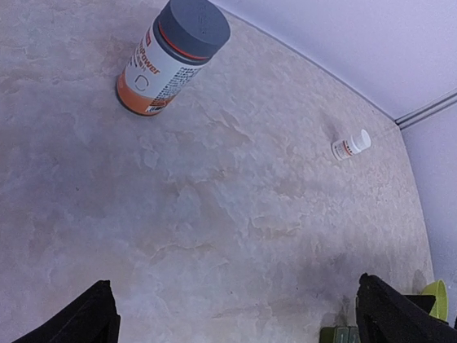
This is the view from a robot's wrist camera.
(1) At a constant speed, which of the round grey cap at (x=195, y=28) or the small white bottle at (x=343, y=148) would the camera reach sooner if heading straight for it?
Solution: the round grey cap
(2) Which direction, right or left, do you sweep the small white bottle at (x=343, y=148) to get it closer to the gripper, as the camera sees it?
Solution: left
(3) If a divider is placed between the small white bottle at (x=343, y=148) and the round grey cap at (x=195, y=28), on which side of it in the image does the small white bottle at (x=343, y=148) end up, right or left?
Solution: right
(4) With +z pointing forward from the camera, does the small white bottle at (x=343, y=148) have the lesser z coordinate compared with the round grey cap at (x=195, y=28)?
Solution: no
